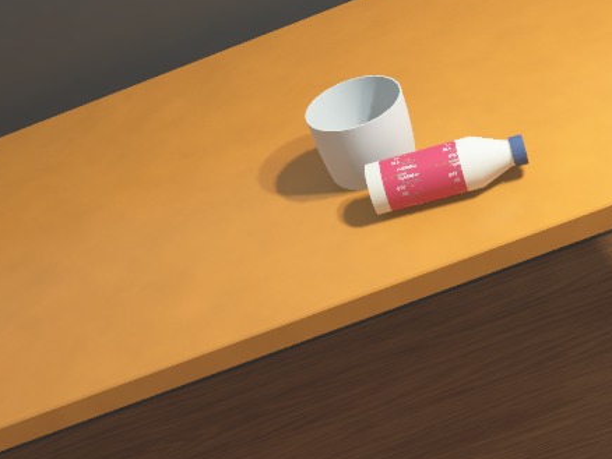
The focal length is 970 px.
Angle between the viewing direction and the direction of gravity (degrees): 56
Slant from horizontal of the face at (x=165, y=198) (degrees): 0
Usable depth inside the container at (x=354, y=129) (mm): 73
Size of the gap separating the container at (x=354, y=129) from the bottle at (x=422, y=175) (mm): 11
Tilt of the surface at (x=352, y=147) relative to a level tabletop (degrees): 89
